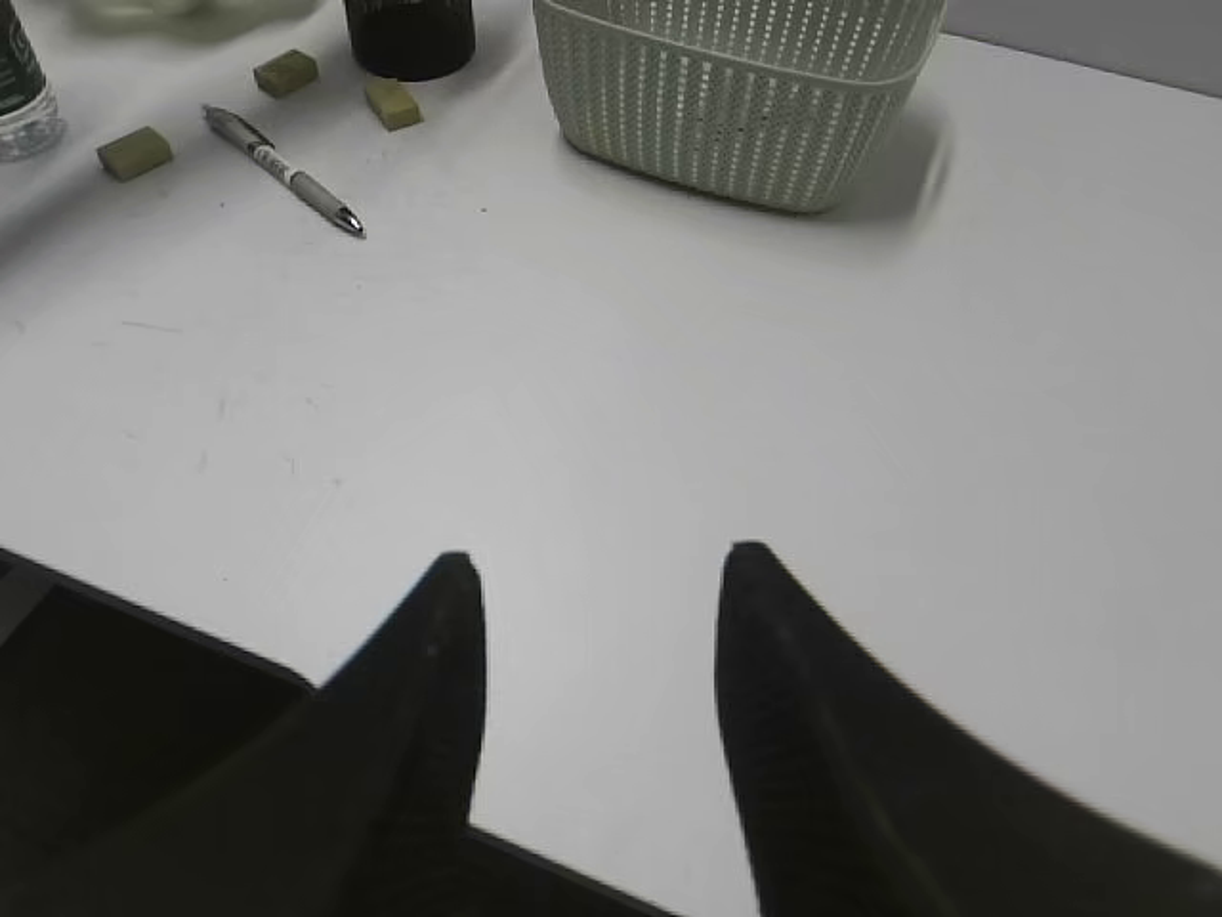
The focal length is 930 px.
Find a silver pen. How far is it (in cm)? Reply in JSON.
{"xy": [283, 170], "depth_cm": 52.0}
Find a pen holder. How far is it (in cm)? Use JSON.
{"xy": [411, 29], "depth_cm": 56.2}
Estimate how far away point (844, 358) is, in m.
0.453
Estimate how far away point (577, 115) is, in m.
0.515
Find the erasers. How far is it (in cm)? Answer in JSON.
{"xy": [134, 155], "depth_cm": 51.1}
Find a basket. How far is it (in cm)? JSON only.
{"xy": [736, 98], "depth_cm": 46.1}
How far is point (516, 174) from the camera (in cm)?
53.1
